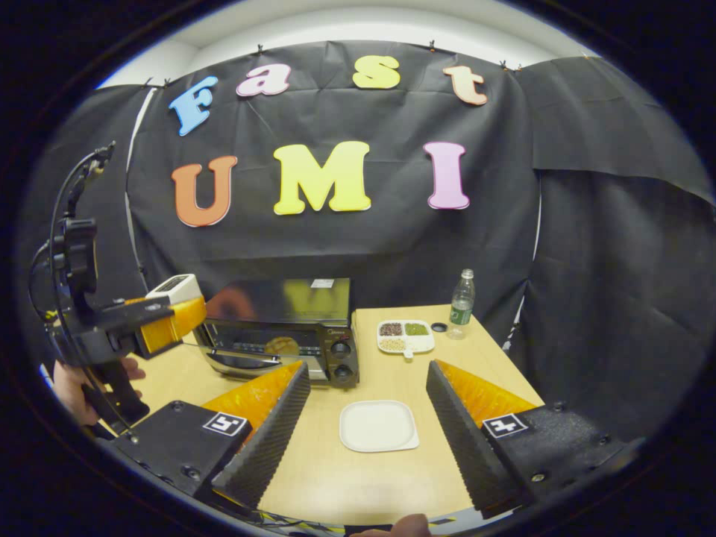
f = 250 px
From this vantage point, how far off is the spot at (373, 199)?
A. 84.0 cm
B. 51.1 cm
A

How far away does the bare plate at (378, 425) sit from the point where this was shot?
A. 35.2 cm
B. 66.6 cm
A

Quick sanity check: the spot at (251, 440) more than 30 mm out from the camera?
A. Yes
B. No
A

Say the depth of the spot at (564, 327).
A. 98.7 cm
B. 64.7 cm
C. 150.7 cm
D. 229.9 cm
B

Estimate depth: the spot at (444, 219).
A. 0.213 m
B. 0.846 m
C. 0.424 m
B

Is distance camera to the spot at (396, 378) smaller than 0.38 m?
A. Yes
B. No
B

